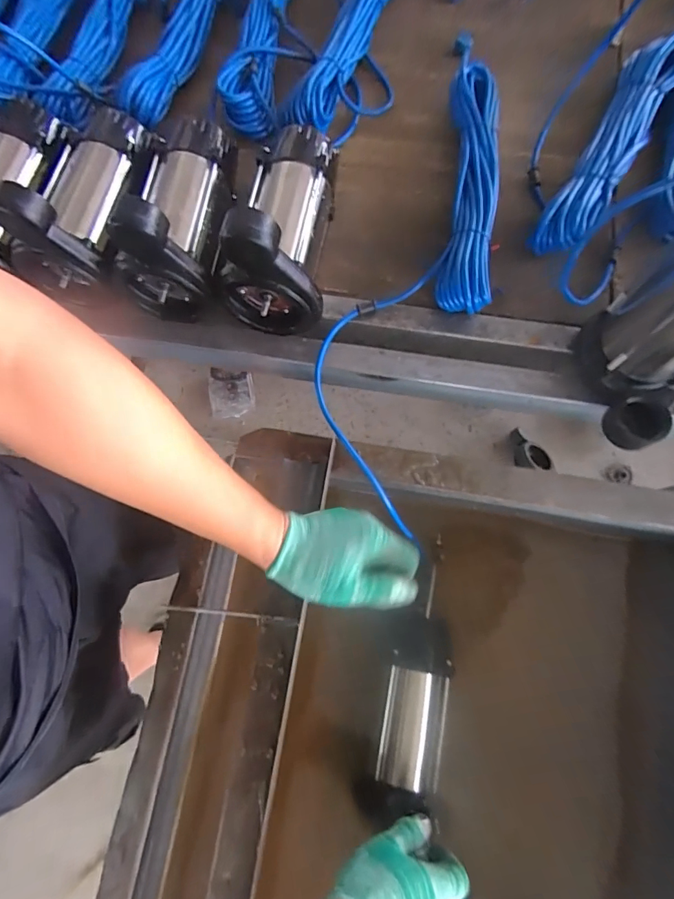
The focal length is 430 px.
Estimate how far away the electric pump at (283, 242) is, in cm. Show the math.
Edge pixels: (289, 126), (269, 334)
Real size ≈ 24.2 cm
Apparent size = √((289 - 269)² + (334 - 126)²) = 209 px
Depth = focal length · real size / apparent size = 430 · 24.2 / 209 = 49.8 cm
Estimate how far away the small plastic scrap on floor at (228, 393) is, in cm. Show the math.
Edge pixels: (223, 369), (223, 419)
Real size ≈ 16.5 cm
Apparent size = 419 - 369 = 50 px
Depth = focal length · real size / apparent size = 430 · 16.5 / 50 = 141.9 cm
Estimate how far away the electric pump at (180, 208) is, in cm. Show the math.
Edge pixels: (195, 118), (148, 311)
Real size ≈ 23.3 cm
Apparent size = √((195 - 148)² + (311 - 118)²) = 199 px
Depth = focal length · real size / apparent size = 430 · 23.3 / 199 = 50.3 cm
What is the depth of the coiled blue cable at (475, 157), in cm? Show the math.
Edge pixels: (470, 36), (450, 313)
Real size ≈ 36.0 cm
Apparent size = √((470 - 450)² + (313 - 36)²) = 278 px
Depth = focal length · real size / apparent size = 430 · 36.0 / 278 = 55.7 cm
